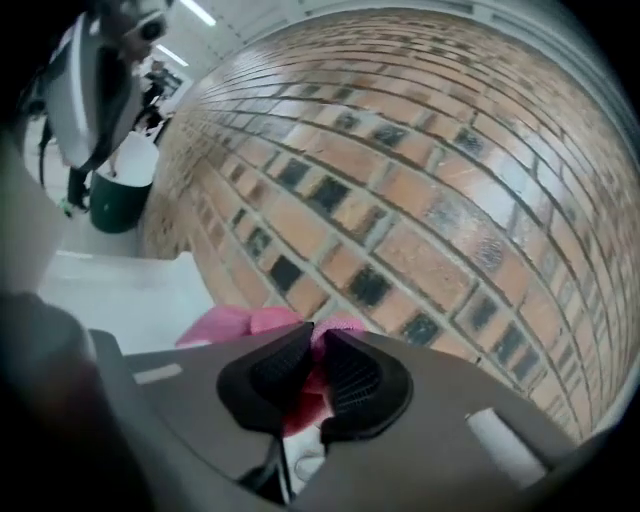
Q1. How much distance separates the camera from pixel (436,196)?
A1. 0.142 m.

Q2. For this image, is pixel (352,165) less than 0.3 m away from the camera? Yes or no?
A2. Yes.

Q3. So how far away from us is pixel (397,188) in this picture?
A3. 0.160 m.

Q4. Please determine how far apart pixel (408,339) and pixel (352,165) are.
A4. 0.224 m.

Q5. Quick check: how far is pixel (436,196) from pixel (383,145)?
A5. 0.096 m.

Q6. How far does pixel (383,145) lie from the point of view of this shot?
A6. 0.168 m.

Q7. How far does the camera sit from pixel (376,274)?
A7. 0.162 m.

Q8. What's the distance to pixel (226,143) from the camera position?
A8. 0.318 m.

